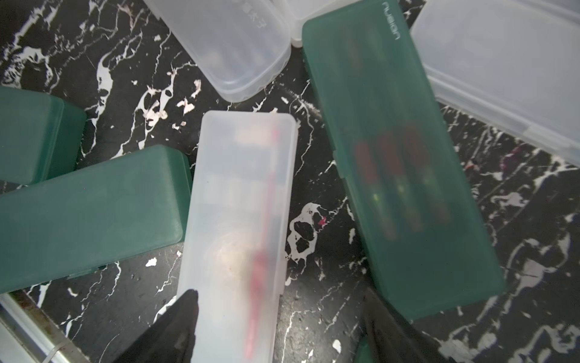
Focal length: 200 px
Weighing the frosted pencil case seen at (238, 204) against the dark green case seen at (402, 157), the one closer to the hand is the frosted pencil case.
